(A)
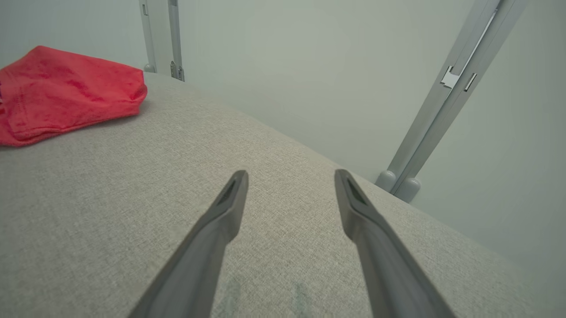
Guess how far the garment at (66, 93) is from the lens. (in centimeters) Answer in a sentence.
The camera is 25.2 cm from the garment at (66, 93).
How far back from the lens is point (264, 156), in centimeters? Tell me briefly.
Close to 28.0 cm.
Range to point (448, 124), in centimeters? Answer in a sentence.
It's roughly 44.0 cm from the lens.
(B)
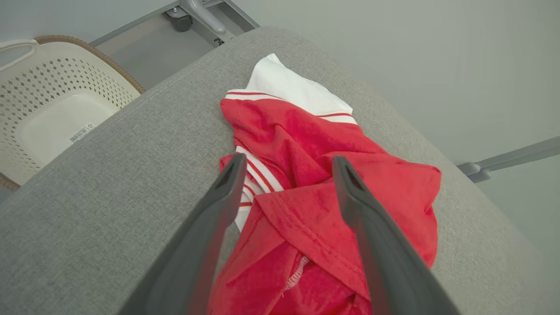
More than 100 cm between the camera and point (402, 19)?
no
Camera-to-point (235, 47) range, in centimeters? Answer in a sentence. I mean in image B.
I'd say 22.4 cm.
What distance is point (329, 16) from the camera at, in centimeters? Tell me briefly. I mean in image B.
Close to 52.0 cm.
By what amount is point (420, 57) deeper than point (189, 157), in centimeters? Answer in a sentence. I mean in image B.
It's 31.7 cm farther away.
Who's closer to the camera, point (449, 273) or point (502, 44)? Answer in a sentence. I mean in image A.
Point (449, 273) sits closer.
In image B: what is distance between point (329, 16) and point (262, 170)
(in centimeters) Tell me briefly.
About 50.9 cm apart.
